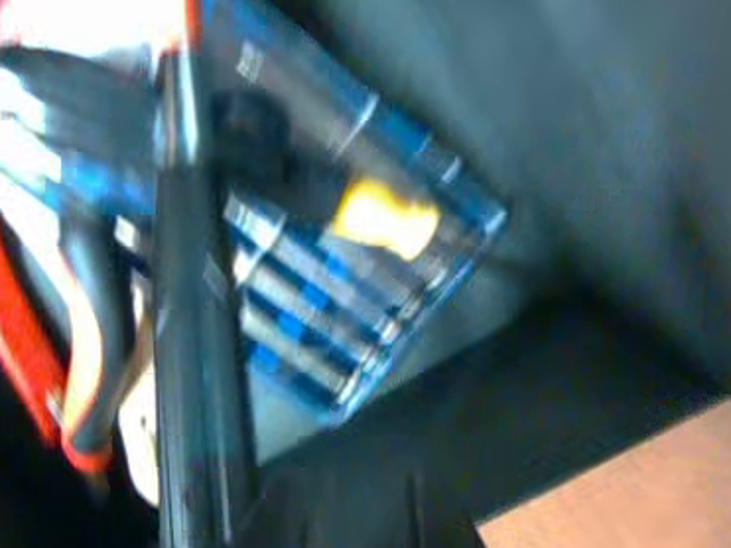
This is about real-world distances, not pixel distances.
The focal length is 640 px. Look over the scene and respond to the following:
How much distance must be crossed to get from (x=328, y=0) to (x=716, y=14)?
3.88 inches

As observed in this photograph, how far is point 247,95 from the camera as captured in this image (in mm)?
146

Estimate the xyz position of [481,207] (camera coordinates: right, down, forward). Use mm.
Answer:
(30, -17, 169)

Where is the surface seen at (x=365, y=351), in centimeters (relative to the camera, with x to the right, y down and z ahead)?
(0.0, 2.1, 17.1)

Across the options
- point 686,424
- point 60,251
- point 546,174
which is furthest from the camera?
point 686,424

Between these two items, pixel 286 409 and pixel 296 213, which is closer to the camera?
pixel 296 213

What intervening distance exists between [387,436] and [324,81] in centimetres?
9.5

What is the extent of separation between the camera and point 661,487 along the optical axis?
8.05 inches

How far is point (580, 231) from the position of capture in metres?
0.182

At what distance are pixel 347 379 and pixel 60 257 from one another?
0.263 feet

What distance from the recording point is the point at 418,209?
0.160m

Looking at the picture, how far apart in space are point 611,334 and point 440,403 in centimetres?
4.8

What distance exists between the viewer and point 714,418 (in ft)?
0.654

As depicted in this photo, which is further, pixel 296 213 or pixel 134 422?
pixel 134 422

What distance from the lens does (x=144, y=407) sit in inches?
6.95

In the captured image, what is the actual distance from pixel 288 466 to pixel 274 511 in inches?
4.48

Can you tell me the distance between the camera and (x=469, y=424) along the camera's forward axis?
0.165m

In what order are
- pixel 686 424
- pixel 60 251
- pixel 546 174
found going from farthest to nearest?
pixel 686 424, pixel 546 174, pixel 60 251

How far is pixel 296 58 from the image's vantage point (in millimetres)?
149

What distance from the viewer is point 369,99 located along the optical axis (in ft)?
0.511

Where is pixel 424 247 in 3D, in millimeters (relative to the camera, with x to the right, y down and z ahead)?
(15, -7, 164)

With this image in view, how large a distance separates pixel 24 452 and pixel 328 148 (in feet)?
0.443

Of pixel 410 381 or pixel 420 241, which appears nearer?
pixel 420 241
